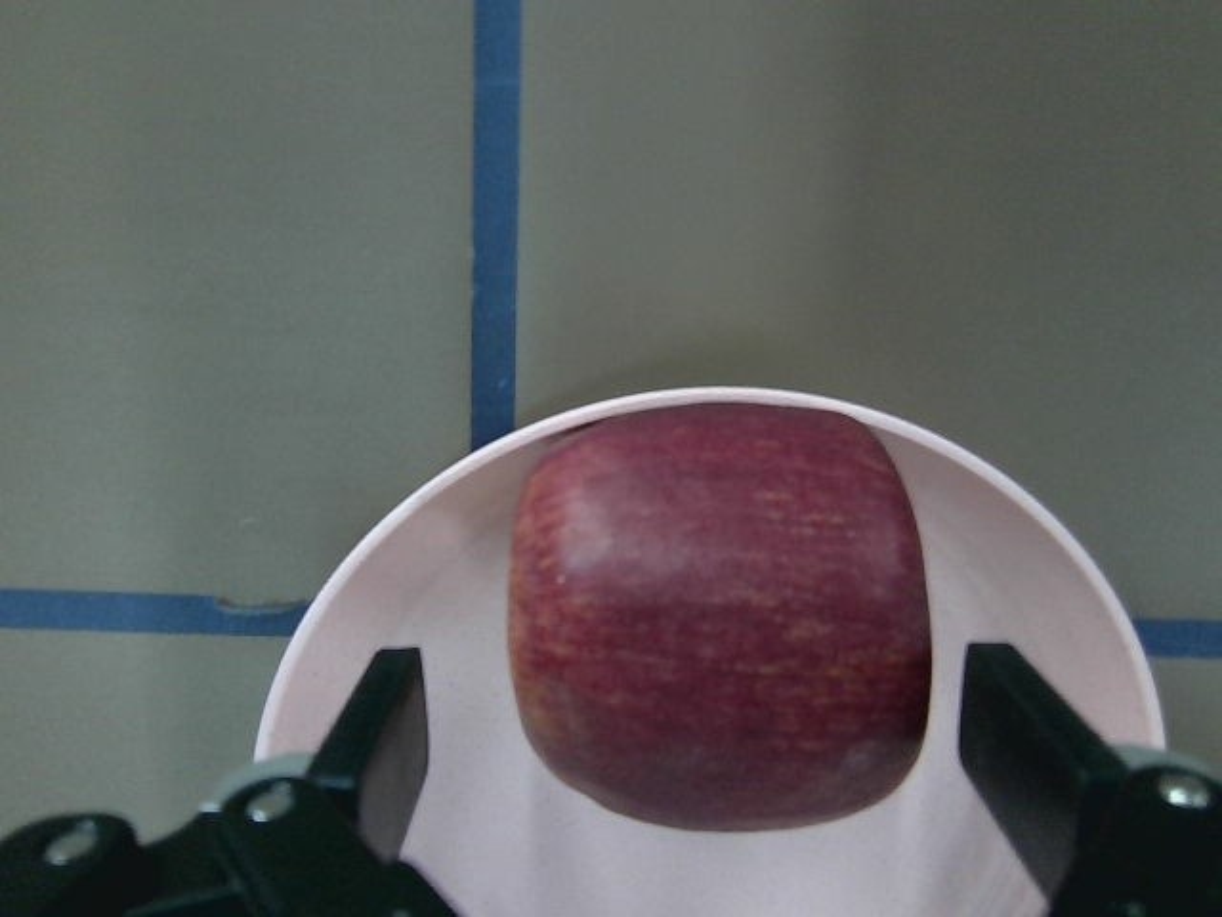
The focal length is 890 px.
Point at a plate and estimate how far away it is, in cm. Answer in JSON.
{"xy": [516, 845], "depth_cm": 21.4}
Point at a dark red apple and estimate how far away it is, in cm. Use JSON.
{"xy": [718, 612], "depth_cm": 12.5}
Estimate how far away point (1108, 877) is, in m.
0.081
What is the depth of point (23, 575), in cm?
20.7
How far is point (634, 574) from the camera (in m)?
0.128
